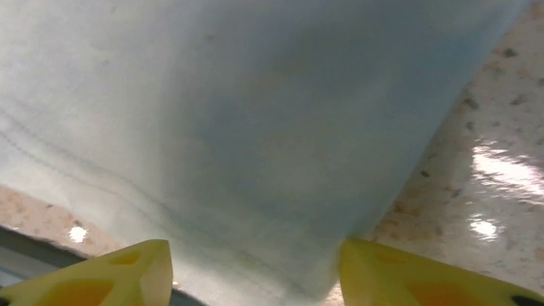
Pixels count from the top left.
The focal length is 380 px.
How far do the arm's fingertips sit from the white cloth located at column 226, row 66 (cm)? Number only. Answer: 4.8
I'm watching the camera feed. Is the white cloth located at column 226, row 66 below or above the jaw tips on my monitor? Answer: above
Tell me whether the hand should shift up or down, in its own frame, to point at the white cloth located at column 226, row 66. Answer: up
